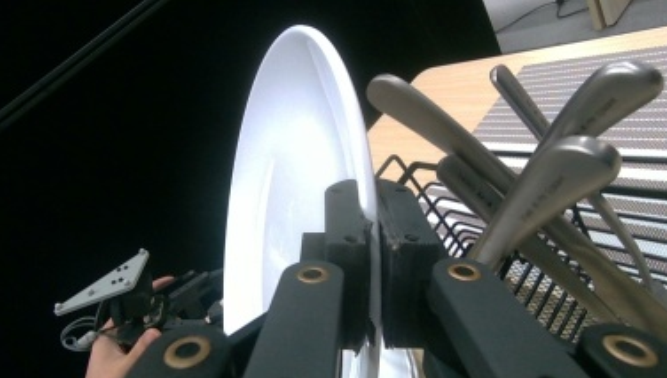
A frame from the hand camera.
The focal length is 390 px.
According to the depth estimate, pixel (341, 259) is 81 mm from the camera.
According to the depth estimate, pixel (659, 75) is 110 mm from the camera.
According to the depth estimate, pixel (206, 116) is 1236 mm from the camera.
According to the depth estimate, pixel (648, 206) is 290 mm from the camera.
